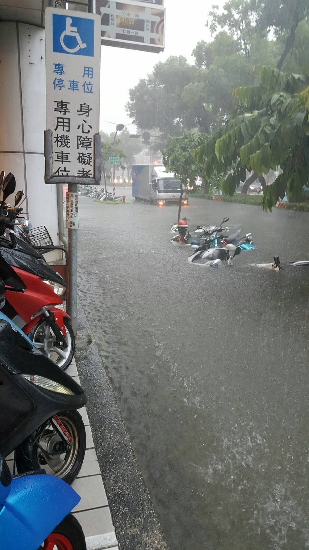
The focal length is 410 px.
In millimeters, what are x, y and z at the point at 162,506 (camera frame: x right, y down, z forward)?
(36, 1091, 1914)

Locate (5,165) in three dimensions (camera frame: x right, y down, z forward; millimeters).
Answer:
(-2076, -1532, 5668)

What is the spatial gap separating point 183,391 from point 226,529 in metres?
1.20

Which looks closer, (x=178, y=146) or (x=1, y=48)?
(x=1, y=48)

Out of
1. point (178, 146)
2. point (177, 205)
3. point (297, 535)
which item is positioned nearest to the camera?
point (297, 535)

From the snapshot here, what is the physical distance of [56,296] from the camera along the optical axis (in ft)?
8.73

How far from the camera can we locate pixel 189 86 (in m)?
12.1

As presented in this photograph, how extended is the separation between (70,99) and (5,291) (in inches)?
75.9

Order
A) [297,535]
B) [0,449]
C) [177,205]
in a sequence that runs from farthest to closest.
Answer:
[177,205] → [297,535] → [0,449]

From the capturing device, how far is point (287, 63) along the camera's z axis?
6902 mm

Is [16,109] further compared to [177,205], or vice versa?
[177,205]

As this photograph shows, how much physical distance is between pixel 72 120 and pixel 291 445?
2.64 meters

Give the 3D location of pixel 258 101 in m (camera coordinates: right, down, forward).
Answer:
(1.53, -2.55, 5.99)

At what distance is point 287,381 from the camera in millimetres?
3104

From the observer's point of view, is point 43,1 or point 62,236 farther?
point 62,236

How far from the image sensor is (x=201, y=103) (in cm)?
1223

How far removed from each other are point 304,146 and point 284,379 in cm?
391

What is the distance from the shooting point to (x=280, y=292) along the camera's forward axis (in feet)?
18.8

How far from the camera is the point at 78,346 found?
11.9 feet

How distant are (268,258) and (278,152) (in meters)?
3.22

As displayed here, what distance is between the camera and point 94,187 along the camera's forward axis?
84.0 ft

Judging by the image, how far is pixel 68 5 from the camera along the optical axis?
3.20 metres

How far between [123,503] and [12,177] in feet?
5.51
